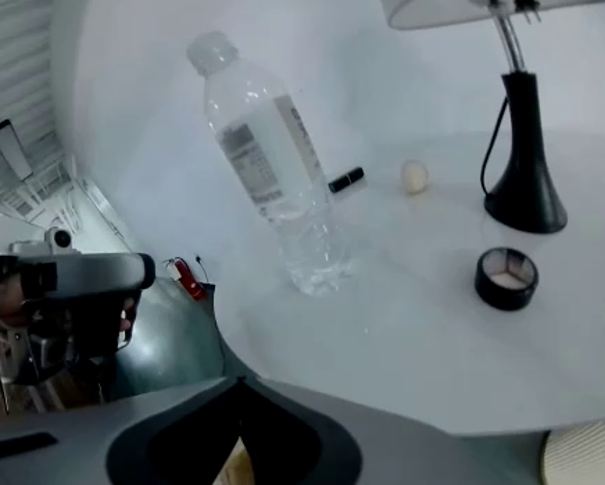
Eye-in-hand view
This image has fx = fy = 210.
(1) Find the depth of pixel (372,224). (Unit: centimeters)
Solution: around 28.4 cm
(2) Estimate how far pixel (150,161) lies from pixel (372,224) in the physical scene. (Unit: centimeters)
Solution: around 136.7 cm
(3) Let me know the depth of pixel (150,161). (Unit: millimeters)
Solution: around 1069 mm
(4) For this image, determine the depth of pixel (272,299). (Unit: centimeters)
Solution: around 23.4 cm
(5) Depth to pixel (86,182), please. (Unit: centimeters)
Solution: around 192.6 cm
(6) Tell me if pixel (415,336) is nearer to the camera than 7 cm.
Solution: no
